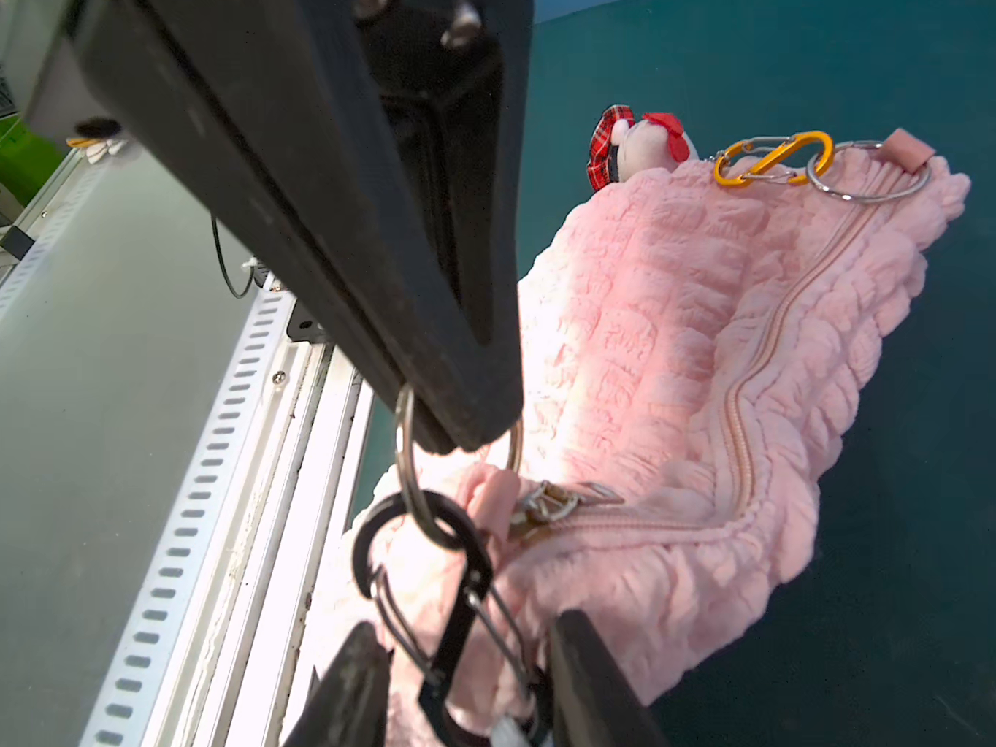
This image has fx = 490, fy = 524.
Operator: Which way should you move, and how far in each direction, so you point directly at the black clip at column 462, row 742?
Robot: 0.3 cm to the left, 1.0 cm down
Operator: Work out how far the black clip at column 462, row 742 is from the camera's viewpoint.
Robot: 9.2 cm
